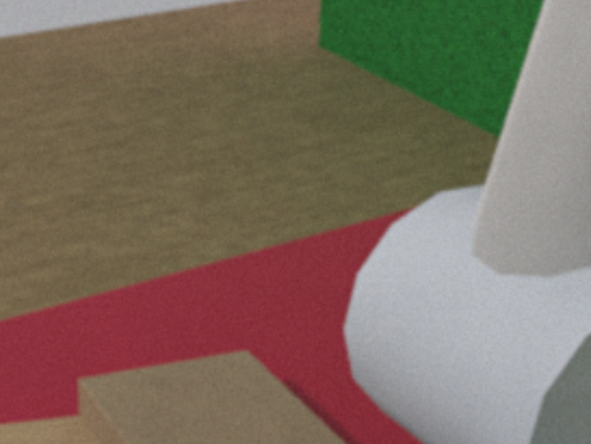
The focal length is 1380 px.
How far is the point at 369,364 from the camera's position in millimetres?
480

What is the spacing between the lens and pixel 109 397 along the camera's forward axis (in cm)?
65.8

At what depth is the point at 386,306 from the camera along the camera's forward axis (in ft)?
1.534

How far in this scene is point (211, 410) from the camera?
2.133 feet
